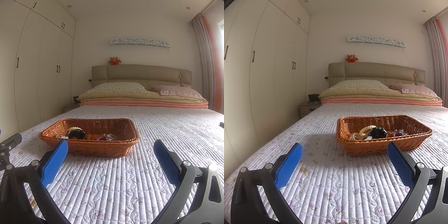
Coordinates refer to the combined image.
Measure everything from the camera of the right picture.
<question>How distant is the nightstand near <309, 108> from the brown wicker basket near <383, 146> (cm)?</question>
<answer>160.5 centimeters</answer>
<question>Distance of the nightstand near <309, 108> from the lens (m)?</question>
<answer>1.728 meters</answer>
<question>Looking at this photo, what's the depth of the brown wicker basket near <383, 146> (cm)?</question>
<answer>22.8 centimeters</answer>
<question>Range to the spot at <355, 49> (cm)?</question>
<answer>171.3 centimeters</answer>
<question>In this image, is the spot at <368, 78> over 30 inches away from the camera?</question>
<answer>yes</answer>
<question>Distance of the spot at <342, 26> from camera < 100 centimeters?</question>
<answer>no</answer>
